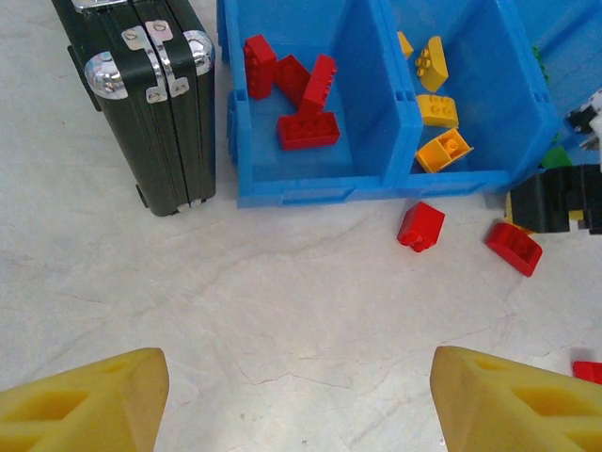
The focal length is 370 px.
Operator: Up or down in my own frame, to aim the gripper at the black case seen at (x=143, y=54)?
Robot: Up.
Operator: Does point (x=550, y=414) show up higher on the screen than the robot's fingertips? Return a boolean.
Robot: False.
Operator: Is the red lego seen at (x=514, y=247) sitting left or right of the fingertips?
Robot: Right.
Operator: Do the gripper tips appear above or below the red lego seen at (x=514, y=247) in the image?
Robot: Below.
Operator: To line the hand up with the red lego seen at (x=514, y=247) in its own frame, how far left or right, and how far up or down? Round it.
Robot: 25 centimeters to the right, 13 centimeters down.
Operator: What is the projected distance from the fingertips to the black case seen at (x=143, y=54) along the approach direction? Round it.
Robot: About 13 centimeters.
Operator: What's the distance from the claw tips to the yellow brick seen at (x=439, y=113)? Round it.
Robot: About 44 centimeters.
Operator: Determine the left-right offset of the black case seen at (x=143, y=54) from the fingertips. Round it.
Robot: 7 centimeters to the left.
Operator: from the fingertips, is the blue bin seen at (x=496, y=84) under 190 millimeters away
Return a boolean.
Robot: False
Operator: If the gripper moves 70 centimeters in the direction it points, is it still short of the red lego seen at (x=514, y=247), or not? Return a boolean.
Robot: False
